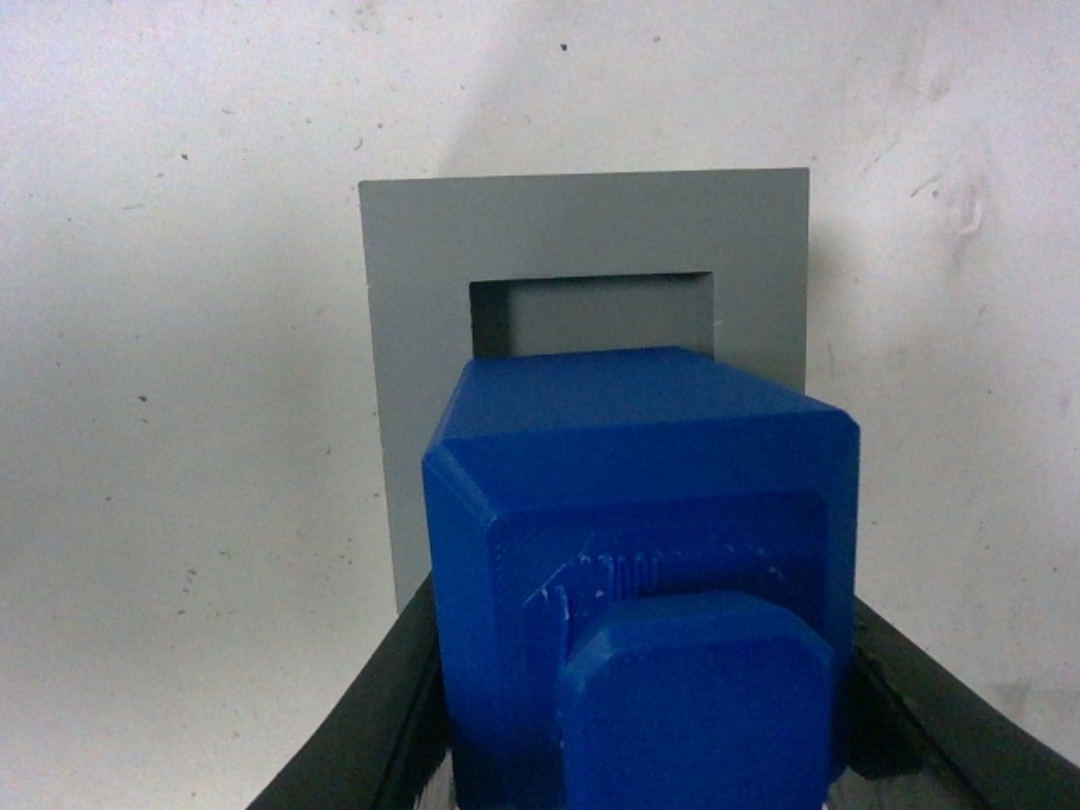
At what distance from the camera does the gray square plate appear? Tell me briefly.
Somewhere near 142 millimeters.

